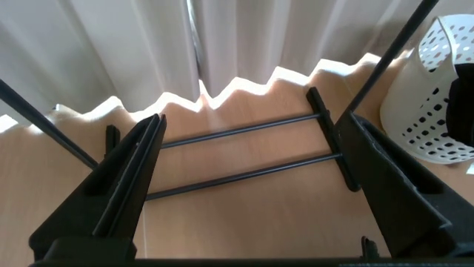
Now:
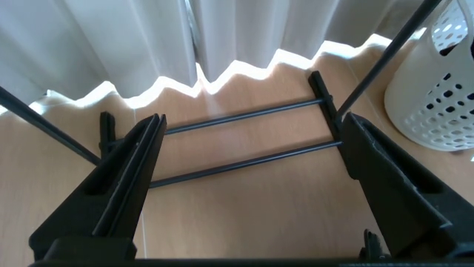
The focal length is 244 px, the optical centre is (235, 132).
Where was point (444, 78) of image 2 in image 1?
[433, 93]
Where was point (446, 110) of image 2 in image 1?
[438, 123]
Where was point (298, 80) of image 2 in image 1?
[296, 96]
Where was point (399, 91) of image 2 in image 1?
[393, 106]
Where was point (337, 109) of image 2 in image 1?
[334, 122]
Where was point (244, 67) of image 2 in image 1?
[245, 84]
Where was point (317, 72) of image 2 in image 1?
[314, 88]
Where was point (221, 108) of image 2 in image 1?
[223, 122]
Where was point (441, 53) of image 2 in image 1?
[430, 70]
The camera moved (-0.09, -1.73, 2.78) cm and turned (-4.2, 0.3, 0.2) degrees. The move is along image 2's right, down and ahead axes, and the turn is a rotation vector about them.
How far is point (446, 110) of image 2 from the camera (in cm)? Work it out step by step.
Same point in image 1: (438, 123)
Lens distortion: small
Corrected for the turn = (438, 123) rotated by (4.2, -0.3, -0.2) degrees = (437, 104)
Parallax in x = 437 - 446 = -9 px, too small to triangulate
Estimated depth ≈ 64.2 cm
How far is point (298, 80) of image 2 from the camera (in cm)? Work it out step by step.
Same point in image 1: (296, 96)
Lens distortion: small
Corrected for the turn = (296, 96) rotated by (4.2, -0.3, -0.2) degrees = (295, 77)
Parallax in x = 295 - 298 = -3 px, too small to triangulate
Estimated depth ≈ 92.6 cm
